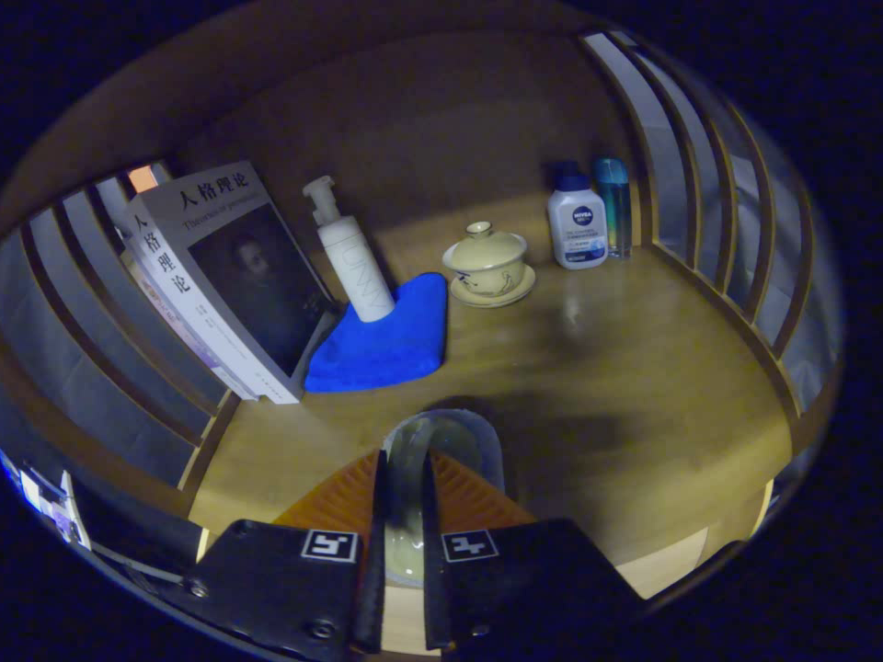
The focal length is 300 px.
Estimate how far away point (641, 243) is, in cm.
26.1
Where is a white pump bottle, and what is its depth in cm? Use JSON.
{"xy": [349, 254], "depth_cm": 28.2}
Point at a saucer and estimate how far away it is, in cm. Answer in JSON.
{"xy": [485, 302], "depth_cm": 27.4}
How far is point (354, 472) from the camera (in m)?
0.115
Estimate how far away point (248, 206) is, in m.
0.245
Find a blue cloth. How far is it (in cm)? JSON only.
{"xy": [374, 355], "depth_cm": 25.5}
